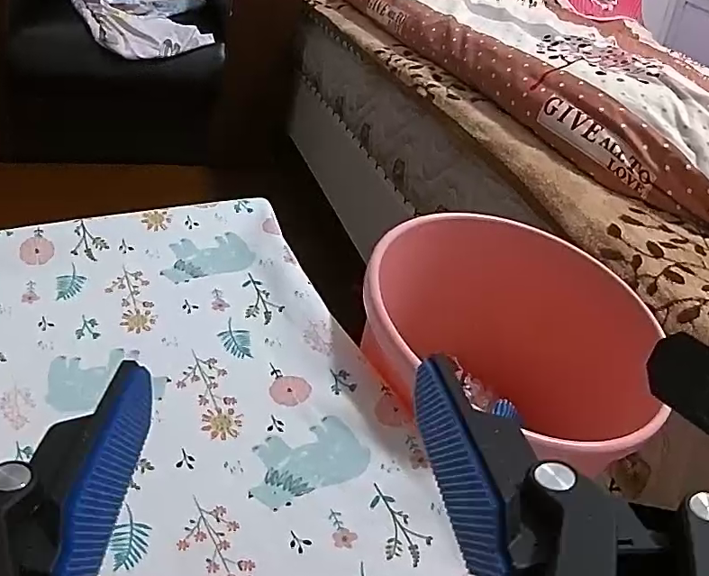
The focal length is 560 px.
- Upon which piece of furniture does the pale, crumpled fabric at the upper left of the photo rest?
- The pale, crumpled fabric rests on the black seat.
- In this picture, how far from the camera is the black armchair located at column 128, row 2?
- I'd say 119.9 centimetres.
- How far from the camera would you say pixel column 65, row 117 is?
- 117.6 centimetres, roughly.
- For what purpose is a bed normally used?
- A bed is normally used for sleeping or resting.
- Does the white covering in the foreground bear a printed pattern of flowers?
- Yes, the white covering bears a printed pattern that includes flowers.
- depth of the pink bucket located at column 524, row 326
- About 45.7 centimetres from the camera.
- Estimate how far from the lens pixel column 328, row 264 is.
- That's 120.7 centimetres.
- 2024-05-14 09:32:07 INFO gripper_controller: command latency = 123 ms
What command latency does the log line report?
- 123 ms
